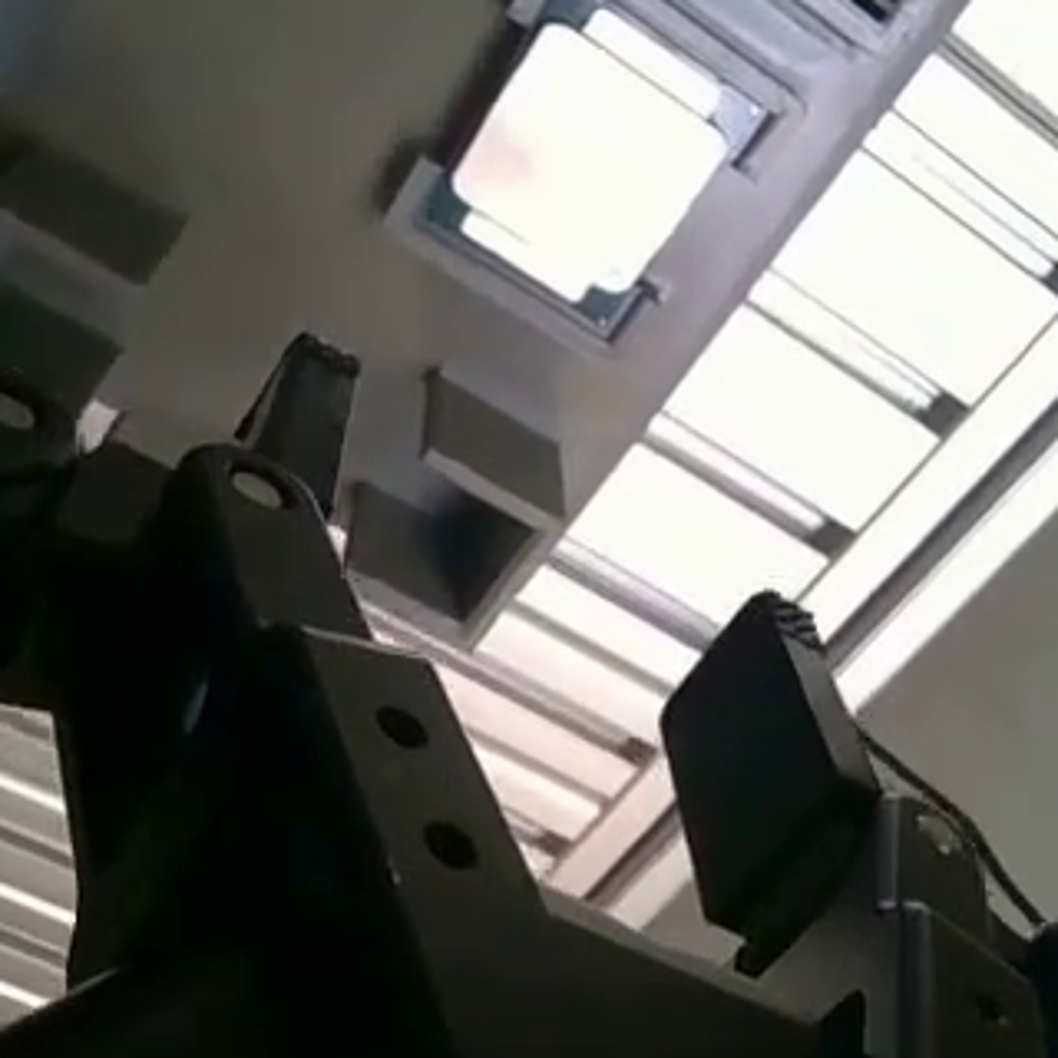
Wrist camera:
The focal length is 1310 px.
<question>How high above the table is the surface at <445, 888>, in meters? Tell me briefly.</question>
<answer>It's 0.217m up.</answer>
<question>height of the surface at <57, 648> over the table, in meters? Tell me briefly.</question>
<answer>Its height is 0.186m.</answer>
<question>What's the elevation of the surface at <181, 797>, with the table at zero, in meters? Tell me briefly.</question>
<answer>Its height is 0.200m.</answer>
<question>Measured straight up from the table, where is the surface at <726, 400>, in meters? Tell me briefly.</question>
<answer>Its height is 0.000m.</answer>
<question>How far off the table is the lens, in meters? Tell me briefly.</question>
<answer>The camera is at 0.269m.</answer>
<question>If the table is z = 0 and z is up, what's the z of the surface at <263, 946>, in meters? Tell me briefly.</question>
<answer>It's 0.215m up.</answer>
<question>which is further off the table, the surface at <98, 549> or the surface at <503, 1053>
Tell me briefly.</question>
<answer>It's the surface at <503, 1053>.</answer>
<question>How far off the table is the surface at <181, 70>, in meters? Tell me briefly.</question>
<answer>Its height is 0.000m.</answer>
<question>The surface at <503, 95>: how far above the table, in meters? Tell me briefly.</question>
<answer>Its height is 0.017m.</answer>
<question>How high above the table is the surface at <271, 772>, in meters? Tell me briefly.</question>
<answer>It's 0.204m up.</answer>
